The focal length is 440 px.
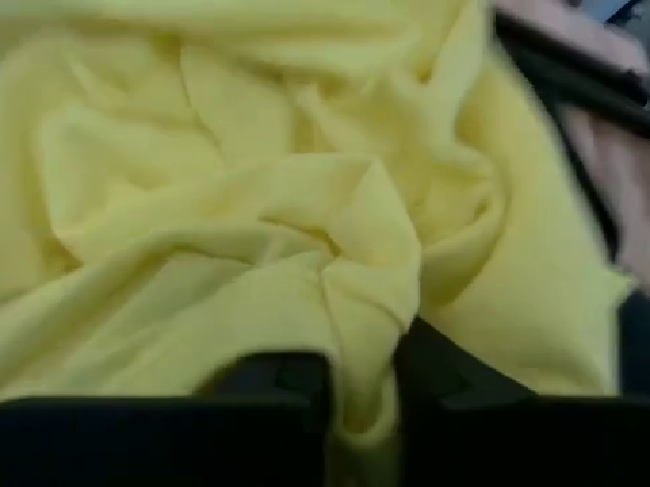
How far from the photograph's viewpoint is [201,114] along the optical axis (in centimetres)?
13.3

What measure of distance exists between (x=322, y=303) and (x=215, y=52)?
9.1 centimetres

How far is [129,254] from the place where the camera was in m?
0.111

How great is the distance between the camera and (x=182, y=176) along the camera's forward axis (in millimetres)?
129

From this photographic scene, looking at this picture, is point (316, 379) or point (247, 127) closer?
point (316, 379)

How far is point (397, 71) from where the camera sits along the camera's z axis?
13.0 cm

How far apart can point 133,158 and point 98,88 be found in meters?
0.027

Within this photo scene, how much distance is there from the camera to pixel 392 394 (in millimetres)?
78

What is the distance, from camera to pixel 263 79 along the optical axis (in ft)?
0.449

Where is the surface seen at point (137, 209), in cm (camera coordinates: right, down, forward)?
(-5.3, -1.0, 12.1)

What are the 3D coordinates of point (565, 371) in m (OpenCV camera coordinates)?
(0.052, 0.028, 0.099)

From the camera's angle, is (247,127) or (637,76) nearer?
(247,127)

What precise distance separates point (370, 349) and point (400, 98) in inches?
2.97

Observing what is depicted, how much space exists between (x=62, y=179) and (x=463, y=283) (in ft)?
0.381

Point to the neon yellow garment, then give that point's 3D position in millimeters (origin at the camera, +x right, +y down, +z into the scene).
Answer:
(362, 318), at (7, 15, 90)

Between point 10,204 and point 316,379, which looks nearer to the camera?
point 316,379

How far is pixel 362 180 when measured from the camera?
0.114 metres

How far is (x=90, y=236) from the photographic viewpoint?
0.119 metres
